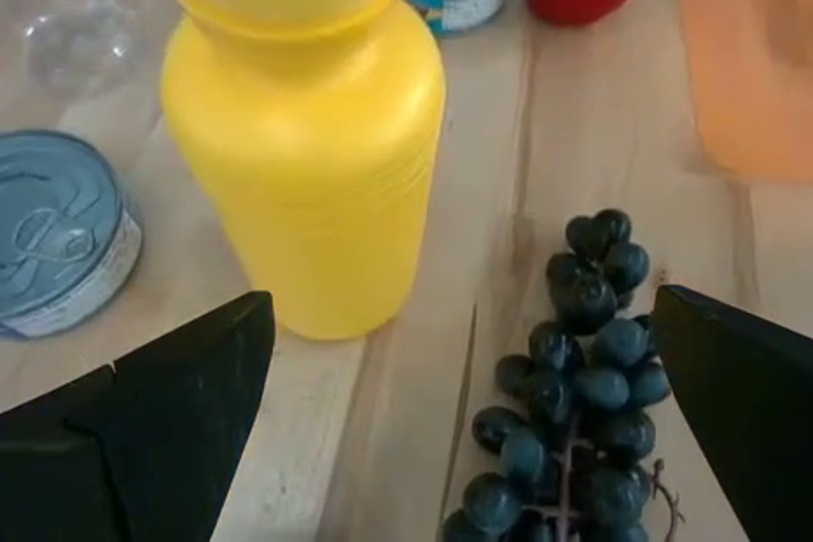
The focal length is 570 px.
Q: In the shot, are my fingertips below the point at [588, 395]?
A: no
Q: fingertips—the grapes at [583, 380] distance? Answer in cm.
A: roughly 11.1 cm
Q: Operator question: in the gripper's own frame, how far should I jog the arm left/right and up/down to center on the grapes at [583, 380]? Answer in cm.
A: 4.6 cm right / 6.8 cm down
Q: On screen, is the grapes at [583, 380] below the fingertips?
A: yes
